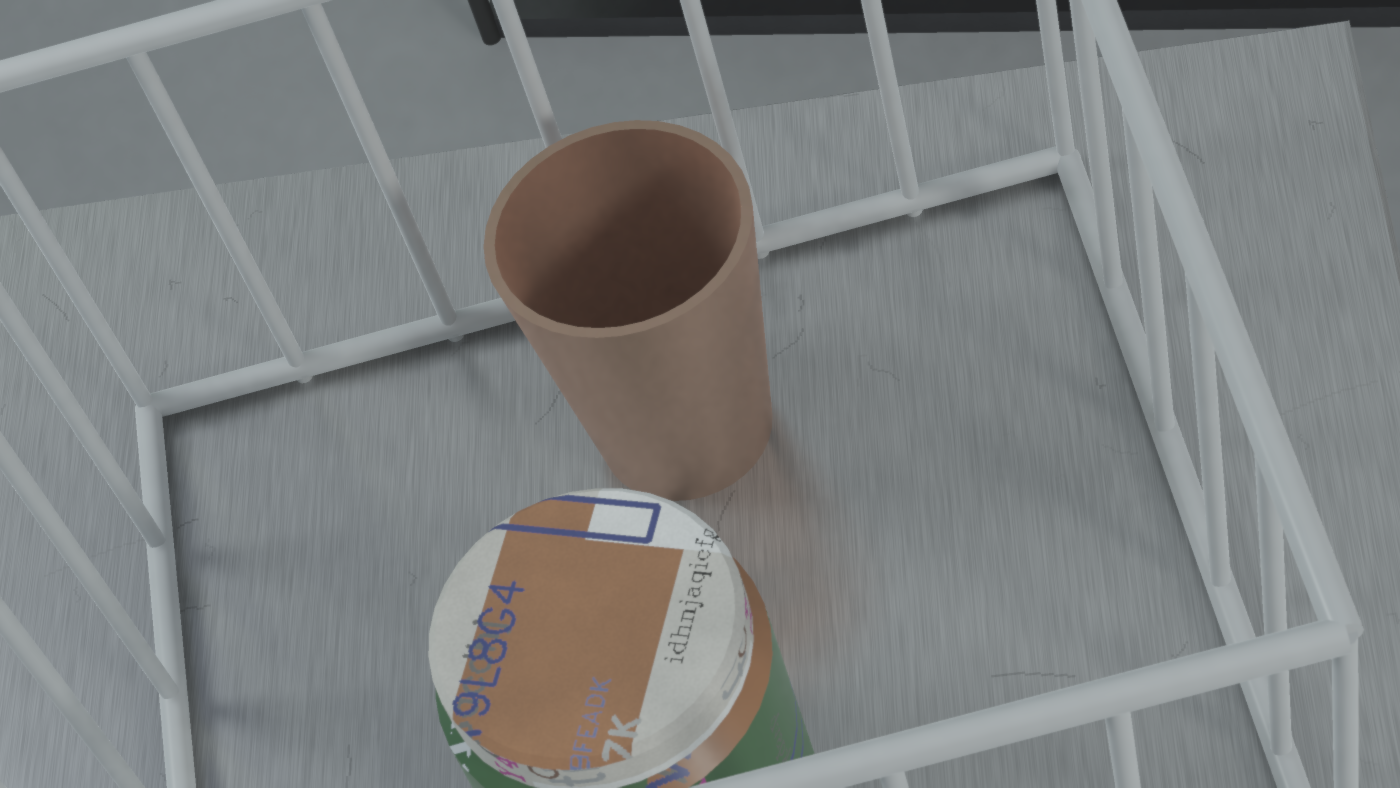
<question>Say how far the spot at [72, 339] is from the jar seen at [608, 652]. I need it in centimetres. Number only.</question>
<answer>29.2</answer>
<question>How far does the camera sit from the jar seen at [608, 652] in centimetres? Number only.</question>
<answer>64.7</answer>
<question>Could you work out the distance between the cup seen at [632, 261] and the spot at [1166, 464] in centimetres? Number only.</question>
<answer>15.7</answer>
<question>distance camera the cup seen at [632, 261]
I need it in centimetres. Number only.</question>
<answer>78.6</answer>
<question>For this image, is the spot at [67, 239] less than 70cm away from the camera?</question>
<answer>no</answer>
